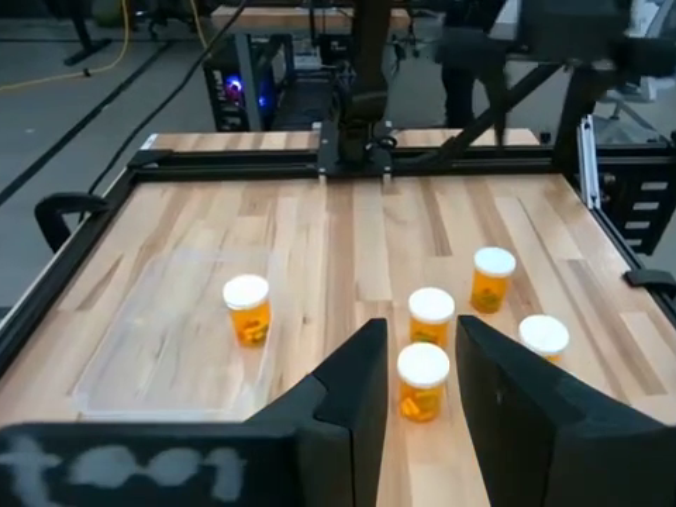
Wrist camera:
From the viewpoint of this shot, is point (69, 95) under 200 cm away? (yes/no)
no

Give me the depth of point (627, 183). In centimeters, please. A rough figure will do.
around 76 cm

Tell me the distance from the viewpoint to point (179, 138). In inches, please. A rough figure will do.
around 36 in

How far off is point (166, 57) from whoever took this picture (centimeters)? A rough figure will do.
around 435 cm

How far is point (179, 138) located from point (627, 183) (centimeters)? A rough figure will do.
around 84 cm

